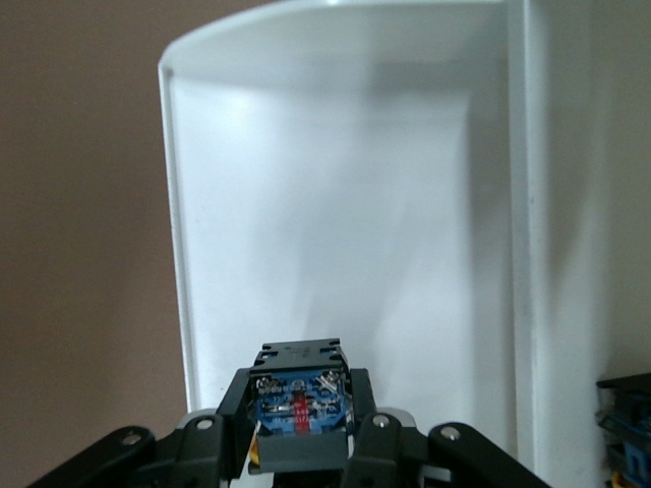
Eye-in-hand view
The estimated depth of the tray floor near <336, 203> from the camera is 22 cm.
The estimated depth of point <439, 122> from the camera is 22 cm.
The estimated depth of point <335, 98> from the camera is 22 cm.
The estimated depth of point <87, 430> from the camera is 37 cm.
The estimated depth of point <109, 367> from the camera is 36 cm.
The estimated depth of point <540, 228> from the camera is 21 cm.
